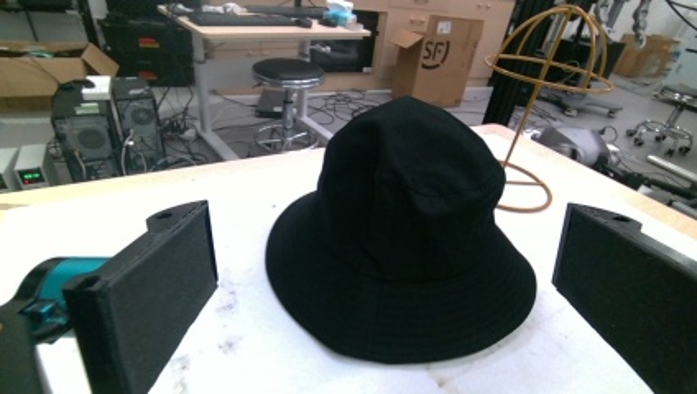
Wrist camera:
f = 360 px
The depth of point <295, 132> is 182.6 cm.
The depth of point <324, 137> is 196.5 cm.
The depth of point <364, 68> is 287.9 cm.
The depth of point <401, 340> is 29.4 cm.
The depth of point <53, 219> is 38.9 cm.
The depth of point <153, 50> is 235.0 cm.
